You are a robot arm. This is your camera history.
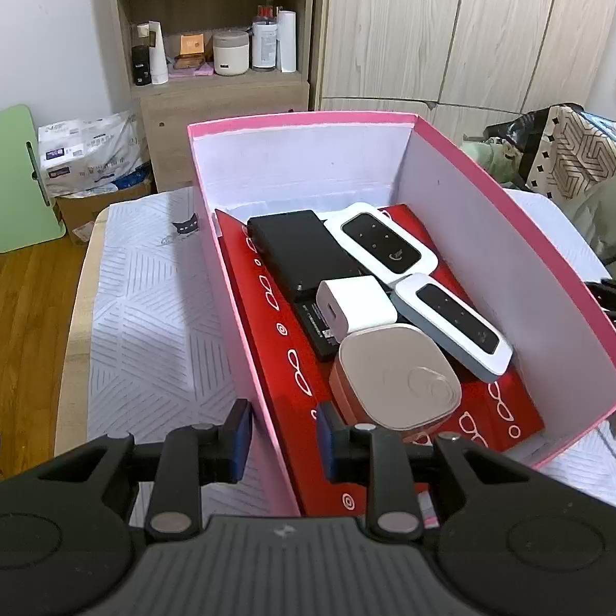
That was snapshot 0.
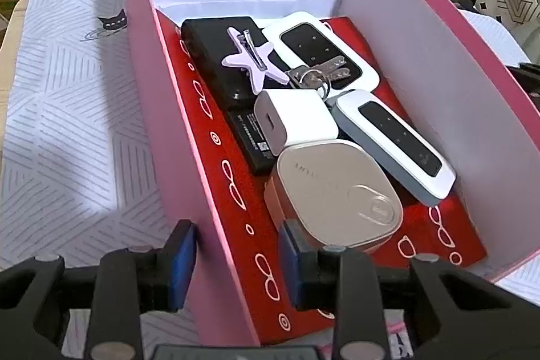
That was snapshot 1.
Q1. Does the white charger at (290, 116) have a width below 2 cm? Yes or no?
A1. No.

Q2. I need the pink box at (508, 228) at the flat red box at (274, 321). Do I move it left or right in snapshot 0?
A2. Left.

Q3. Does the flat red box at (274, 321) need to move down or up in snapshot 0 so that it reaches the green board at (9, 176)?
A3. Up.

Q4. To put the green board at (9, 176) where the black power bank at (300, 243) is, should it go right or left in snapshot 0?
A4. Right.

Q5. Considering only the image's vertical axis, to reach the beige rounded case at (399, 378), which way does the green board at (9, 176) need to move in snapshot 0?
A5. Down.

